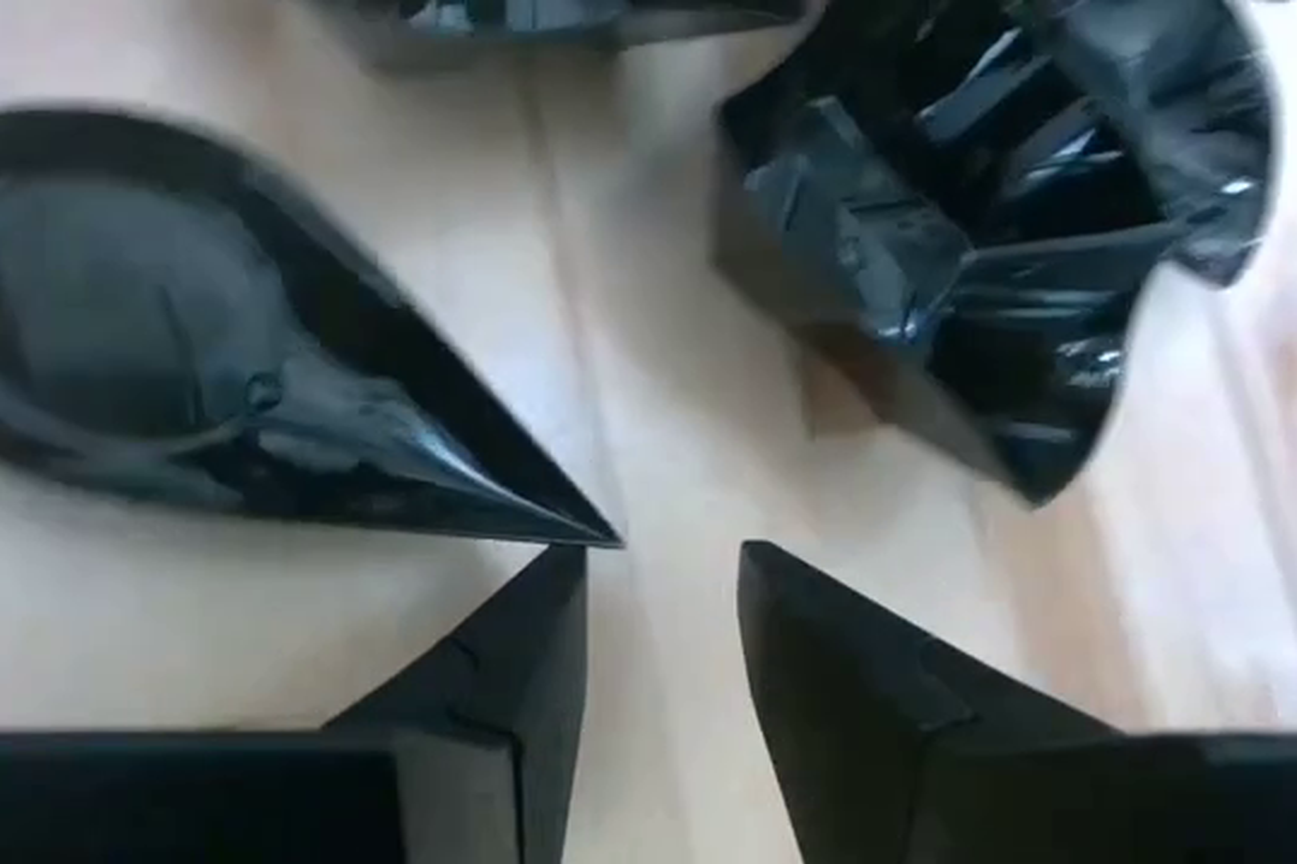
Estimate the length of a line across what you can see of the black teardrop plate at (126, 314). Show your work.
True size ≈ 4.6 cm
Edges: (205, 510), (276, 173)
Size in the image = √((276 − 205)² + (510 − 173)²) = 344 px
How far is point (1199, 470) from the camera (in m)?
0.197
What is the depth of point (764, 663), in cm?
9.5
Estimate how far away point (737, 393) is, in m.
0.151
